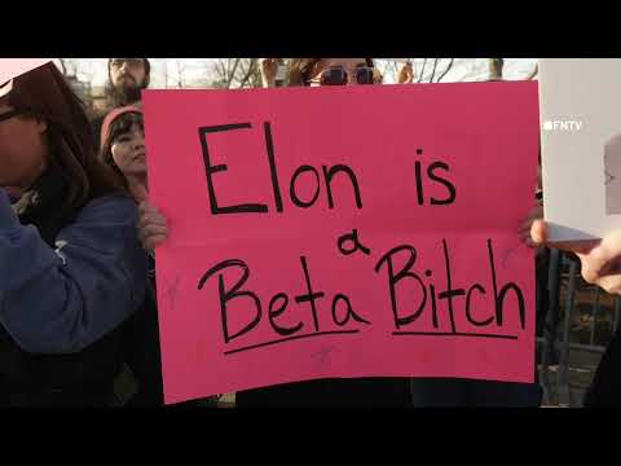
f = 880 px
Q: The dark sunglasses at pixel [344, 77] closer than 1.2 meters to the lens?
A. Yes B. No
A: B. No
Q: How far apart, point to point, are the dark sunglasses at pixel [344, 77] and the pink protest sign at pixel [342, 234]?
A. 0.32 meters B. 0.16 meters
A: A. 0.32 meters
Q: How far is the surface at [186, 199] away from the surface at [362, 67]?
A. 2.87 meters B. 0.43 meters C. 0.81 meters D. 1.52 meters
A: B. 0.43 meters
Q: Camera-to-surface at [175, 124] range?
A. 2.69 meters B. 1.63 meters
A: B. 1.63 meters
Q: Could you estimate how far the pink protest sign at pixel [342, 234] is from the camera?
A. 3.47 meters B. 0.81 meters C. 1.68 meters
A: C. 1.68 meters
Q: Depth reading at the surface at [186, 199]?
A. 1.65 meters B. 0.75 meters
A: A. 1.65 meters
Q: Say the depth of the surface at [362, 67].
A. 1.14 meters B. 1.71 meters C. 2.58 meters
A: B. 1.71 meters
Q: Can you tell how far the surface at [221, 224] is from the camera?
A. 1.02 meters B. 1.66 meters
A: B. 1.66 meters
